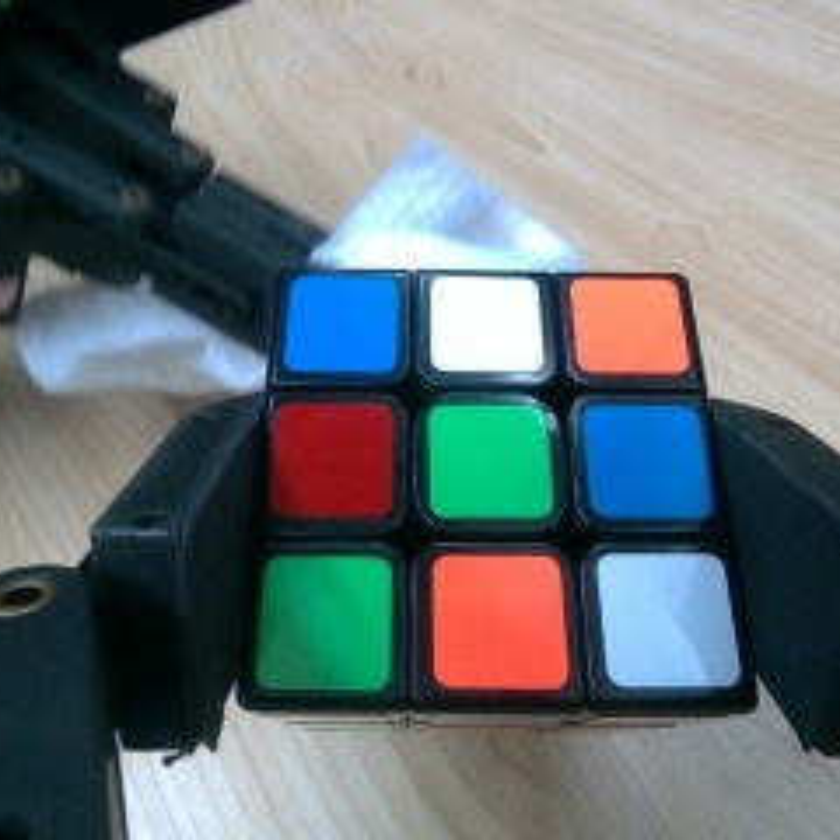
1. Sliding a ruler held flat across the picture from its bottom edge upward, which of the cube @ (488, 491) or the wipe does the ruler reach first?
The cube.
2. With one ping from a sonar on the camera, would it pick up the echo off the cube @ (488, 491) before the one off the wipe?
Yes.
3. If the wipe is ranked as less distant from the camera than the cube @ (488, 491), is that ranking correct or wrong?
Wrong.
